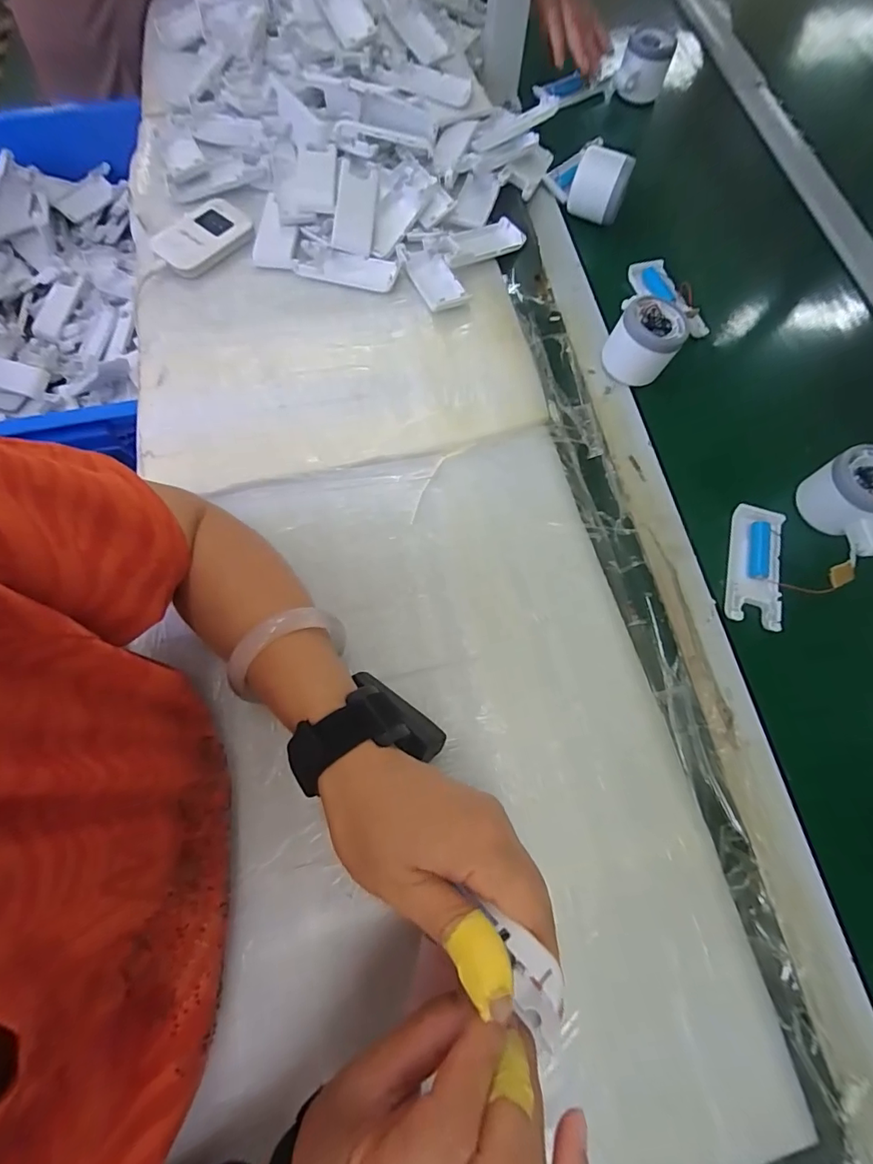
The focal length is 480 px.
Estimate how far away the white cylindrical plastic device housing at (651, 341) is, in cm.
43.8
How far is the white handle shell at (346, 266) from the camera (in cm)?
48.2
